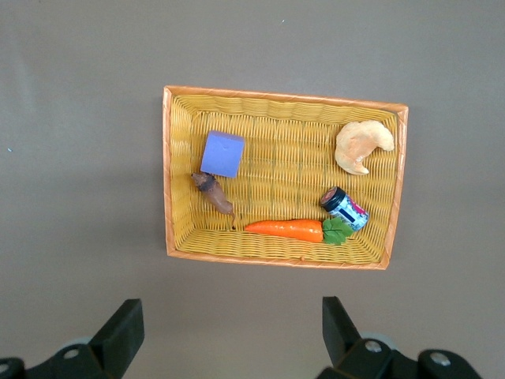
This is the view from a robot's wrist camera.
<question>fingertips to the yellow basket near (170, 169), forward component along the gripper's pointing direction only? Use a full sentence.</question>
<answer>Projected onto the approach axis, the distance from the fingertips to the yellow basket near (170, 169) comes to 33.9 cm.</answer>
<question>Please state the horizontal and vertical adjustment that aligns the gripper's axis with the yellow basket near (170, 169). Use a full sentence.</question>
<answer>The sideways and vertical offset from the gripper's axis to the yellow basket near (170, 169) is 12.2 cm left and 5.6 cm up.</answer>
